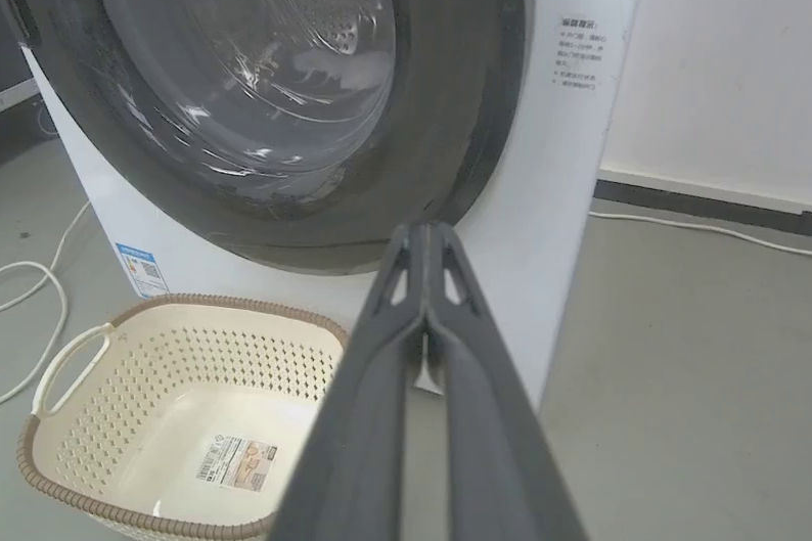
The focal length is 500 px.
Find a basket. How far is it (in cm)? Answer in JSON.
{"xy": [163, 447], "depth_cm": 60.3}
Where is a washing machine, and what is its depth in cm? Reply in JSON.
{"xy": [321, 20], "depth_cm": 42.7}
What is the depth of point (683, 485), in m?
0.56
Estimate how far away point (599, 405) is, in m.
0.65
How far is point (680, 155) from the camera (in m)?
0.88
